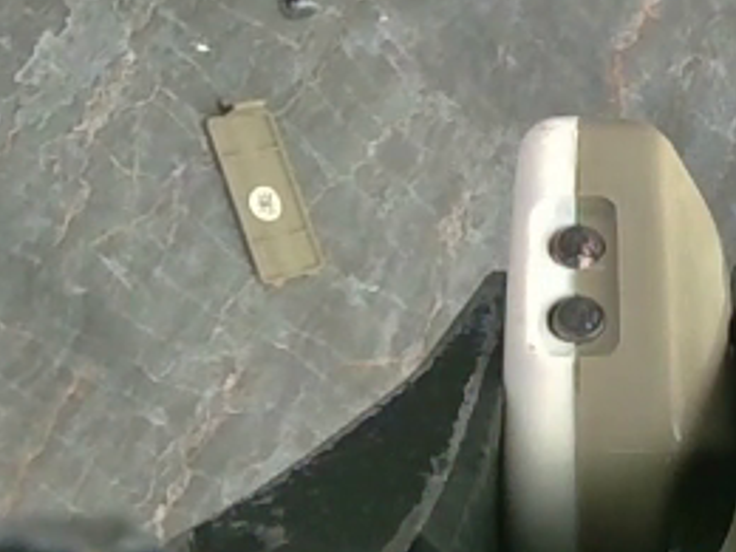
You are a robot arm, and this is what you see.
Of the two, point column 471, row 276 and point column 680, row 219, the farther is point column 471, row 276.
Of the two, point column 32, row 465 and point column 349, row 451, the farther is point column 32, row 465.
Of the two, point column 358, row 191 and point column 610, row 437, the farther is point column 358, row 191.
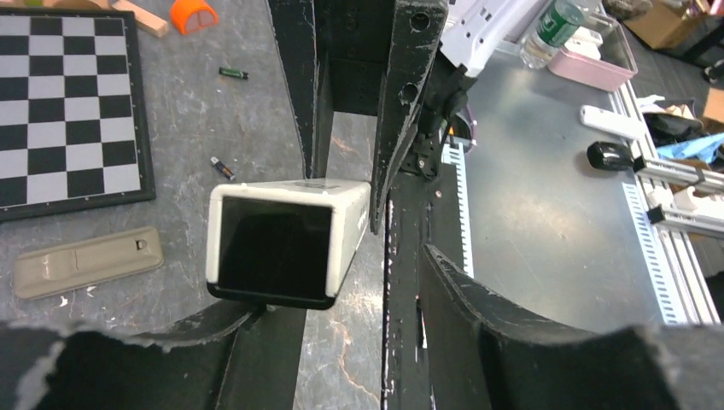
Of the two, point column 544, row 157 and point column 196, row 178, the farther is point column 544, row 157.
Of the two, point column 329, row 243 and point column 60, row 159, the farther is point column 60, row 159.
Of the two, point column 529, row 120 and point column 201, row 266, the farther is point column 529, row 120.
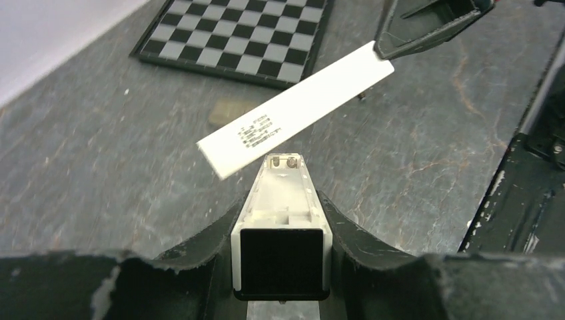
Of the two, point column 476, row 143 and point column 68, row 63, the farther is point column 68, row 63.
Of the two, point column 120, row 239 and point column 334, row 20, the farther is point column 334, row 20.
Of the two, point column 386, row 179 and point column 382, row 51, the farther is point column 386, row 179.
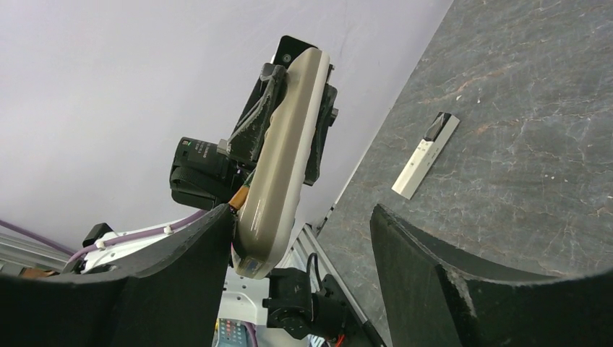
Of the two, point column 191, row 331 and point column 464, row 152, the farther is point column 464, row 152.
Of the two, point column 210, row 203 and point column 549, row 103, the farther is point column 549, row 103.
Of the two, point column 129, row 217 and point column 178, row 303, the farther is point column 129, row 217.
